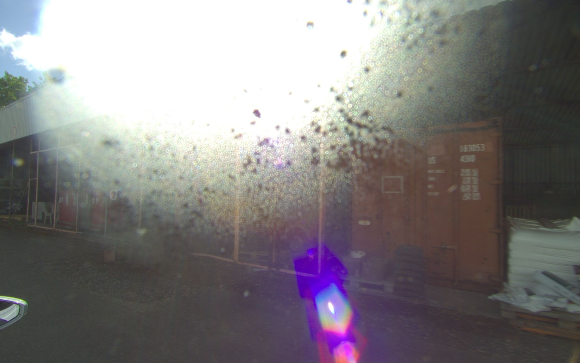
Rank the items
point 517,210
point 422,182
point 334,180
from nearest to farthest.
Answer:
1. point 422,182
2. point 334,180
3. point 517,210

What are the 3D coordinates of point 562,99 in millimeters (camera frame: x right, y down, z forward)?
(9122, -2831, 9955)

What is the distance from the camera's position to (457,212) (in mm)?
4716

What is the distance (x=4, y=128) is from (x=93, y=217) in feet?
29.6

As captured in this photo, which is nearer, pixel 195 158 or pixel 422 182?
pixel 422 182

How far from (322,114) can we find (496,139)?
2714 mm

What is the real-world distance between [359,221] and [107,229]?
331 inches

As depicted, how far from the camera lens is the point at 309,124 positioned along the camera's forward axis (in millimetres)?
14398

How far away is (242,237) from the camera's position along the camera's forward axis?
245 inches

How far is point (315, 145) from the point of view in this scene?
59.6 ft

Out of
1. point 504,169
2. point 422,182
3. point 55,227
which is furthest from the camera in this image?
point 55,227

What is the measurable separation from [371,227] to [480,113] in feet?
30.4

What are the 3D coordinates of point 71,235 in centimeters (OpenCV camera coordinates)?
(-741, 158, 1002)

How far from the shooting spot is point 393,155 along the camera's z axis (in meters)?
5.34

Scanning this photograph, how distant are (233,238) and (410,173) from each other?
167 inches

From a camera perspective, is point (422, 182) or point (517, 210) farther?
point (517, 210)

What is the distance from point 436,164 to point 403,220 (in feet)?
3.52

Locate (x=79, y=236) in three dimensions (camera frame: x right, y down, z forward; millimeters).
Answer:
(-7093, 1581, 9968)

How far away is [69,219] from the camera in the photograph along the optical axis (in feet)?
38.4

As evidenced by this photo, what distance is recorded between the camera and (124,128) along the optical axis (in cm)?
1744

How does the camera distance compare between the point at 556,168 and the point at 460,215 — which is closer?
the point at 460,215

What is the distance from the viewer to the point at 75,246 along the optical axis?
324 inches

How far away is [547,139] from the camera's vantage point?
46.6ft
